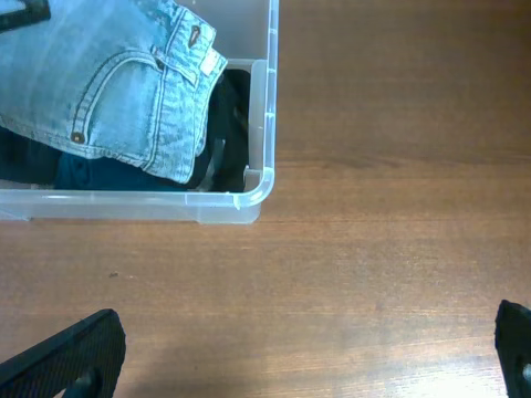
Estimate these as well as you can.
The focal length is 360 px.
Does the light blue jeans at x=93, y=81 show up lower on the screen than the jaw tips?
no

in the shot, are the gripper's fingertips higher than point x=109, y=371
yes

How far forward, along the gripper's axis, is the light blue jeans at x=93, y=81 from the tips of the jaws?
24.5 cm

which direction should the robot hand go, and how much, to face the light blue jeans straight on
left 17.2 cm and up 3.5 cm

